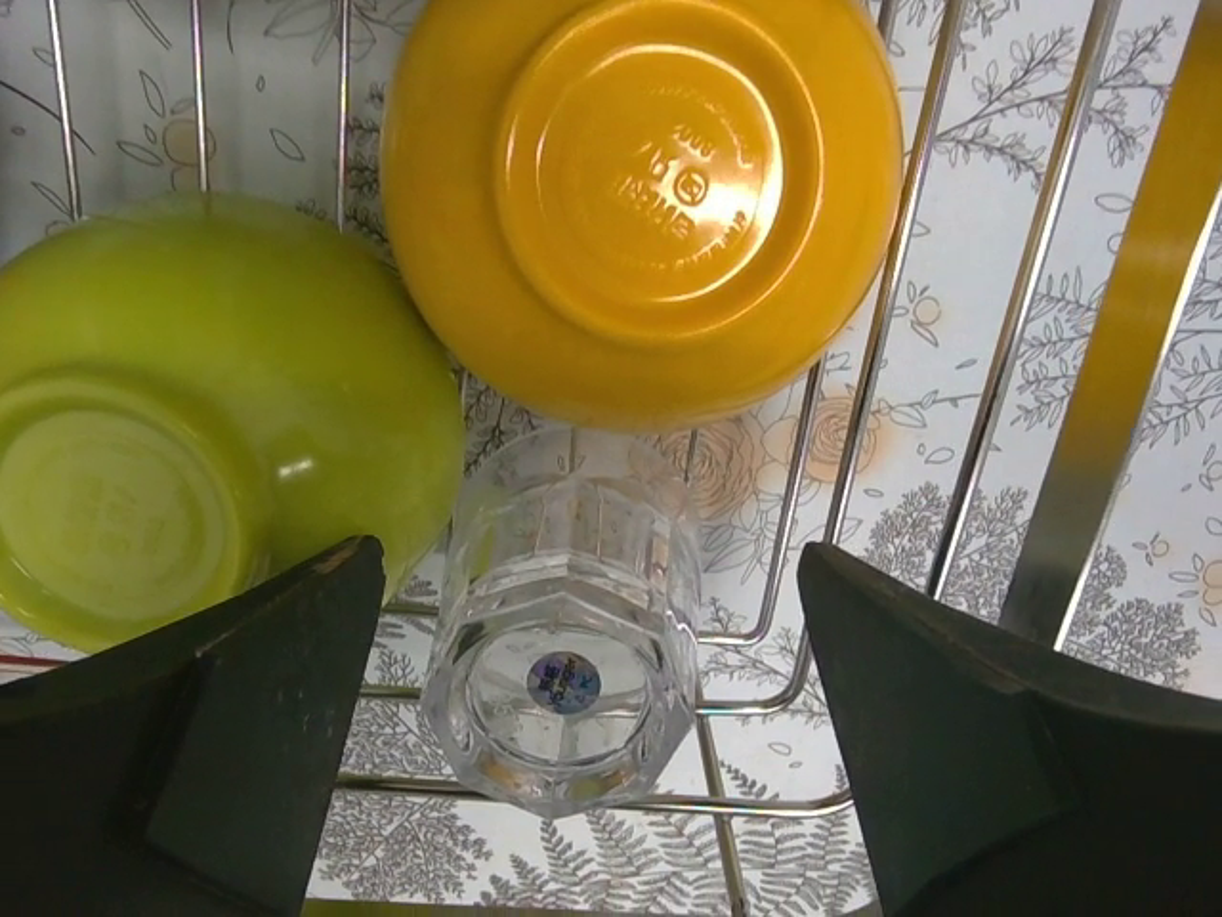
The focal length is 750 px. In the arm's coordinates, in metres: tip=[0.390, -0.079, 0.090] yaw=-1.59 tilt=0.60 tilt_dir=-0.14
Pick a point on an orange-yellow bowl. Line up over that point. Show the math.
Orange-yellow bowl: pixel (642, 191)
Spot straight below the gripper: (589, 556)
Offset right in the image ≈ 0.008 m
Offset up in the image ≈ 0.068 m
Image right, in the arm's axes = (cos(yaw), sin(yaw)) = (cos(-1.59), sin(-1.59)) = (-0.019, -1.000)
Image up, in the arm's axes = (-sin(yaw), cos(yaw)) = (1.000, -0.019)
Move = offset right * image right + offset up * image up = 0.008 * (-0.019, -1.000) + 0.068 * (1.000, -0.019) = (0.068, -0.009) m
New position = tip + move = (0.390, -0.079) + (0.068, -0.009) = (0.458, -0.088) m
Distance to move = sqrt(0.068^2 + (-0.009)^2) = 0.069 m
Already lined up (within 0.02 m)? 0.069 >= 0.02, so no
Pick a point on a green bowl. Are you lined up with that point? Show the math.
Green bowl: pixel (231, 390)
Spot straight below the gripper: (589, 556)
Offset right in the image ≈ -0.063 m
Offset up in the image ≈ 0.035 m
Image right, in the arm's axes = (cos(yaw), sin(yaw)) = (cos(-1.59), sin(-1.59)) = (-0.019, -1.000)
Image up, in the arm's axes = (-sin(yaw), cos(yaw)) = (1.000, -0.019)
Move = offset right * image right + offset up * image up = -0.063 * (-0.019, -1.000) + 0.035 * (1.000, -0.019) = (0.036, 0.062) m
New position = tip + move = (0.390, -0.079) + (0.036, 0.062) = (0.426, -0.017) m
Distance to move = sqrt(0.036^2 + 0.062^2) = 0.072 m
Lined up (within 0.02 m)? 0.072 >= 0.02, so no
